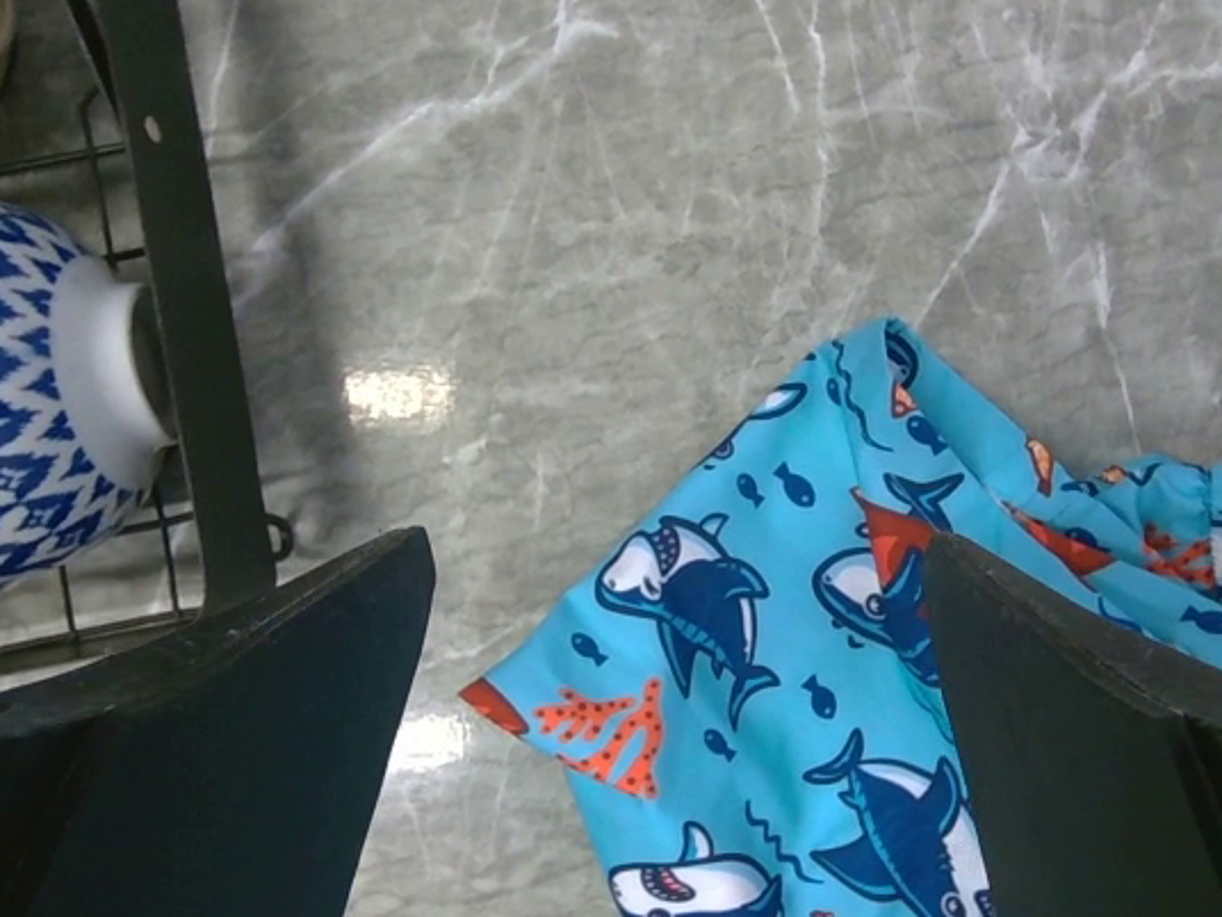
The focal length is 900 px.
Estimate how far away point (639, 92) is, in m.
0.331
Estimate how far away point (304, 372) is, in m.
0.327
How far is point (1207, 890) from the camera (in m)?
0.065
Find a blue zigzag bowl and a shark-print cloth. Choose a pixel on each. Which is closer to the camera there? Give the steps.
Blue zigzag bowl: at (60, 434), depth: about 23.3 cm
Shark-print cloth: at (728, 685), depth: about 31.3 cm
Depths: 23.3 < 31.3
Closer to the camera: blue zigzag bowl
